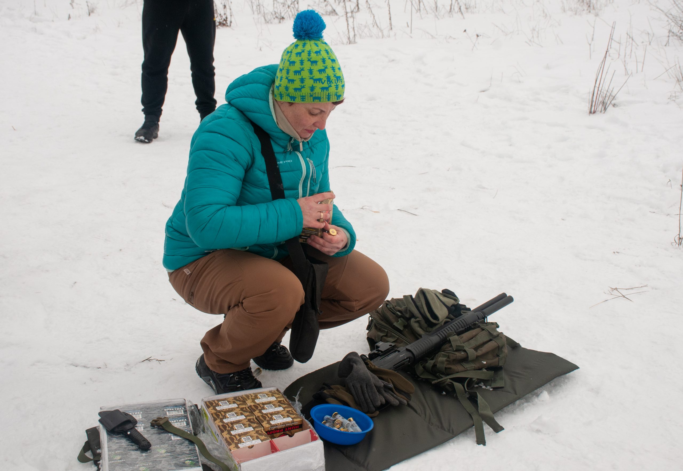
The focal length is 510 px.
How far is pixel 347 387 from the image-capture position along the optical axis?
202 cm

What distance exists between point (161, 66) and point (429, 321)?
128 inches

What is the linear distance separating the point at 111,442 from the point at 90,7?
8652 mm

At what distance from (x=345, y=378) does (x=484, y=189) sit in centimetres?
253

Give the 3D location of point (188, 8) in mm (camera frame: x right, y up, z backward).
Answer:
(-1258, 1866, -4172)

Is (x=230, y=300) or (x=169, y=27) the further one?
(x=169, y=27)

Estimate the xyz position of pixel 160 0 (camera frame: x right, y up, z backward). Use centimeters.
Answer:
(-145, 188, -405)

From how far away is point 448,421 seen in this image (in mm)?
1977

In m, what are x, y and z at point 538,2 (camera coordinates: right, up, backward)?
(3.22, 3.81, -8.28)

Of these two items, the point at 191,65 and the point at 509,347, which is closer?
the point at 509,347

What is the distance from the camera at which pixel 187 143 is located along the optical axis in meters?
4.70

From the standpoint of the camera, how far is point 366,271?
2.23 m

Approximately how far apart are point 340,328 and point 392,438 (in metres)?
0.90

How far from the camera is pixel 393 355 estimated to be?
223 centimetres

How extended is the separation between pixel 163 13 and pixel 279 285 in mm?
3208

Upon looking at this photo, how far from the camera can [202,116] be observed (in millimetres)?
4715

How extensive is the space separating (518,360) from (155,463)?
160 cm

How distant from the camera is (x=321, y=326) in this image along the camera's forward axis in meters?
2.30

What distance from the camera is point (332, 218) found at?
218cm

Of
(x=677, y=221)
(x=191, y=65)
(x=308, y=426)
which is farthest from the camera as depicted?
(x=191, y=65)

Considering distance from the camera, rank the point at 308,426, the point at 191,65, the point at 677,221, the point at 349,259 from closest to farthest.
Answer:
the point at 308,426 < the point at 349,259 < the point at 677,221 < the point at 191,65

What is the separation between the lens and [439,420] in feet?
6.52
